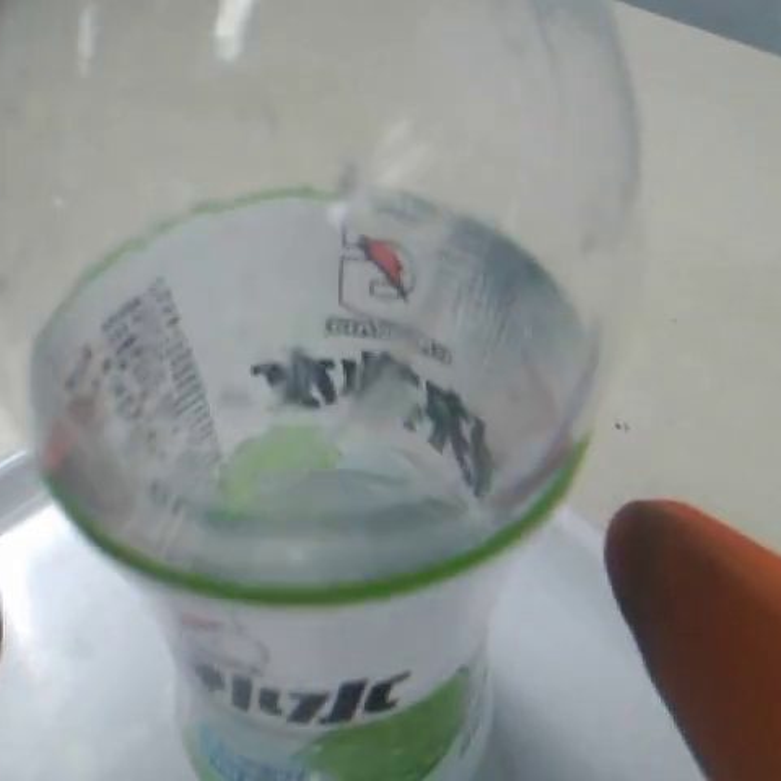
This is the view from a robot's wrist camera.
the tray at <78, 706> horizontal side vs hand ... Left.
